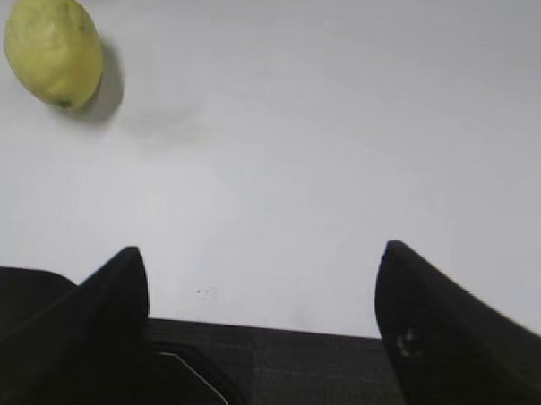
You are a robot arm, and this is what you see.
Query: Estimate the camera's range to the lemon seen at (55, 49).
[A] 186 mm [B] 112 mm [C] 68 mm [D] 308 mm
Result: D
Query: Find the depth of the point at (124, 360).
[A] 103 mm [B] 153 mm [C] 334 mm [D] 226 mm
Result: A
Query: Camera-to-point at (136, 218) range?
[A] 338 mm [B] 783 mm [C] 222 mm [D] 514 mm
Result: A
